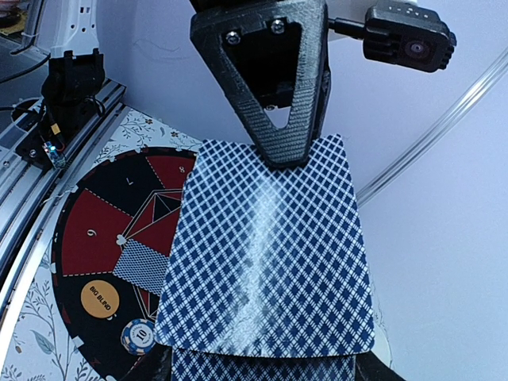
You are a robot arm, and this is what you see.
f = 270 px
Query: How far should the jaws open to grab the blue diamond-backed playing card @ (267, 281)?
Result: Approx. 2.3 inches.
